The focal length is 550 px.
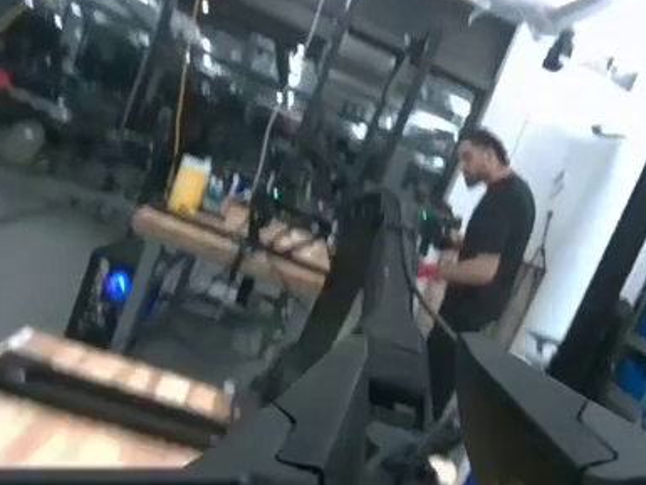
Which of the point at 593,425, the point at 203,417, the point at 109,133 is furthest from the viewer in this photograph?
the point at 109,133

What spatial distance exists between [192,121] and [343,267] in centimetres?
444.1

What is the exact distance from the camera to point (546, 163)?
483.4 cm

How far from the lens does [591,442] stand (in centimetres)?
6.0

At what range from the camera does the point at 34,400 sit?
2.384ft

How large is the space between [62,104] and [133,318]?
3049 millimetres

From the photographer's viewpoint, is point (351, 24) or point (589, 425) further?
point (351, 24)

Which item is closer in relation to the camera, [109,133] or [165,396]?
[165,396]

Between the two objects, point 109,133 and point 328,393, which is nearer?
point 328,393

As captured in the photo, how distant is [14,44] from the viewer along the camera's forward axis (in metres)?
4.611

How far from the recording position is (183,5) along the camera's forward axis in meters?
4.755

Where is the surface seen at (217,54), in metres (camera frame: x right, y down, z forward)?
(-0.906, -1.627, 4.841)

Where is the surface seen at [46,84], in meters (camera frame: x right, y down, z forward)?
(-2.185, -1.248, 4.514)

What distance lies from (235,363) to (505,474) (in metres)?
2.778

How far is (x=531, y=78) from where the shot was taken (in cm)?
484.3

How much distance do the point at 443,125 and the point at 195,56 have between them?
231.9cm

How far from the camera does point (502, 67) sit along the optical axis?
4.924 m

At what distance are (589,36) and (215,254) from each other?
4.042m

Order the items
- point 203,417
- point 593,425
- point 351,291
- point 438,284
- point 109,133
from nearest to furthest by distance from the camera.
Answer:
point 593,425, point 351,291, point 203,417, point 438,284, point 109,133

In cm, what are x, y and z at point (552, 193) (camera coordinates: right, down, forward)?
(210.3, -44.6, 482.3)

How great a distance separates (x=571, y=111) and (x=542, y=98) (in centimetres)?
28.4

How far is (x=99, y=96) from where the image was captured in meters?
4.570

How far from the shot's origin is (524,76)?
191.14 inches
